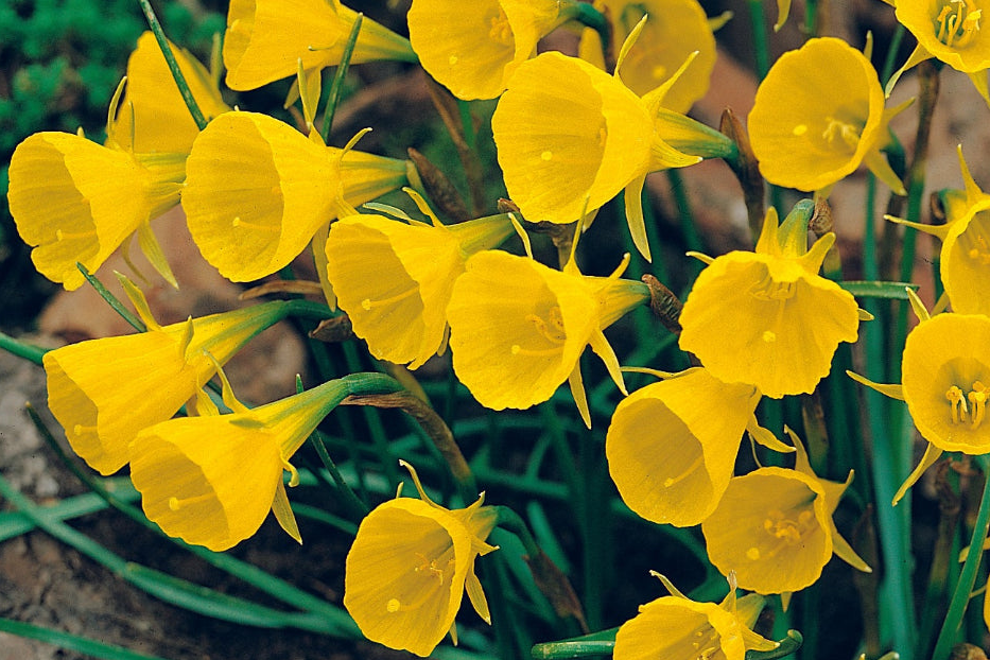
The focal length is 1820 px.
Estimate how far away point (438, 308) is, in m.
0.261
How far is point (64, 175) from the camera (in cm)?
28.6
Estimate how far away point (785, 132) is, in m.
0.277
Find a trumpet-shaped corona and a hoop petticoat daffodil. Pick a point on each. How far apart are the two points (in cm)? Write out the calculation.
Trumpet-shaped corona: at (272, 191), depth ≈ 27.4 cm
Hoop petticoat daffodil: at (589, 139), depth ≈ 26.7 cm
Gap in the image plane ≈ 4.8 cm
Depth gap = 27.4 - 26.7 = 0.7 cm
Total distance = √(gap in the image plane² + depth gap²) = √(4.8² + 0.7²) = 4.9 cm
